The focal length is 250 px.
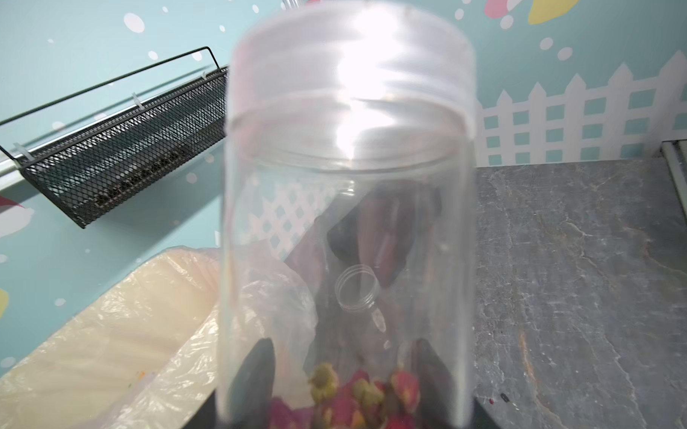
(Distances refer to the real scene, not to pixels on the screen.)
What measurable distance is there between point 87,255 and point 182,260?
12.08 inches

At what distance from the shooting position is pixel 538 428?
264mm

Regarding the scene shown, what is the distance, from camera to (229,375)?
75 millimetres

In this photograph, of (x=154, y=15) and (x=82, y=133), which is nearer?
(x=82, y=133)

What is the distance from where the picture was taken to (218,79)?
553 millimetres

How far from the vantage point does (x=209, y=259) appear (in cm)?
23.7

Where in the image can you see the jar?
(347, 187)

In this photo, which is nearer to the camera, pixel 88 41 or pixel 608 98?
pixel 88 41

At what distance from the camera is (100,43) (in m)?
0.44

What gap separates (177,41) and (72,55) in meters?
0.18

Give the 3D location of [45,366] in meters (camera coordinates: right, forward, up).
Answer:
(-0.287, 0.242, -0.137)

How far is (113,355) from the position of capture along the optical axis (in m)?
0.28

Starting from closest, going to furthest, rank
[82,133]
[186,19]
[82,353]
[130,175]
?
[82,353]
[130,175]
[82,133]
[186,19]

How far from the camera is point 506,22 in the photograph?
49.4cm

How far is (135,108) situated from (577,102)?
853 millimetres

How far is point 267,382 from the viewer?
0.08 meters

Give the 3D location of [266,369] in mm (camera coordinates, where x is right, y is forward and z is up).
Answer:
(-25, 81, -46)

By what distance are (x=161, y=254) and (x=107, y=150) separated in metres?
0.27
